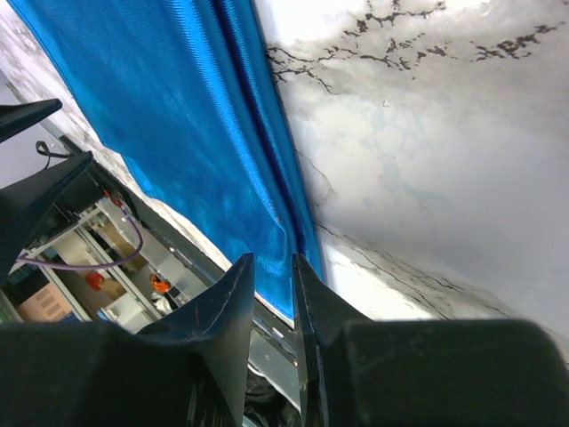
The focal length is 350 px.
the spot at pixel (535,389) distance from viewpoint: 30 mm
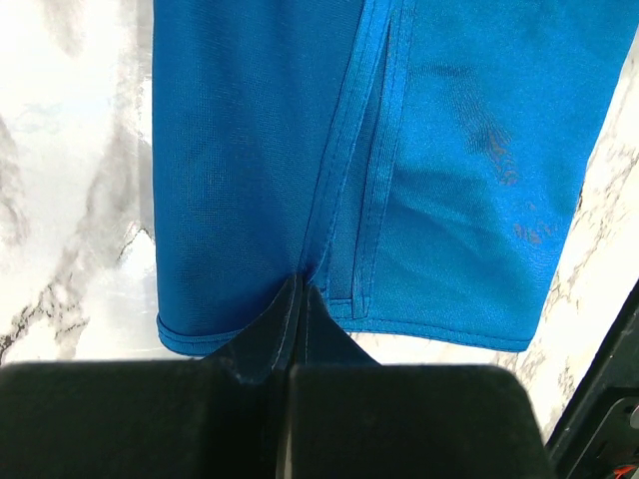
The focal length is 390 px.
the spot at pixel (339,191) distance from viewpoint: 143 mm
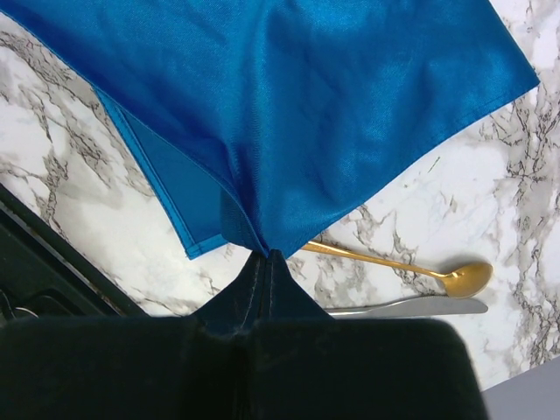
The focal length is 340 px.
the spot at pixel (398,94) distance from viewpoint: 212 mm
